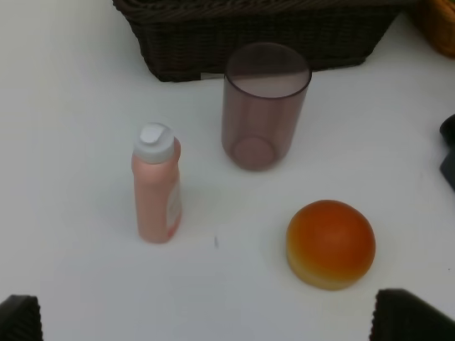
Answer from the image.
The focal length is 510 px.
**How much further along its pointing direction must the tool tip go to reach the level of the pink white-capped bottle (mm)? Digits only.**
221

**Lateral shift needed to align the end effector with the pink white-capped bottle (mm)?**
left 27

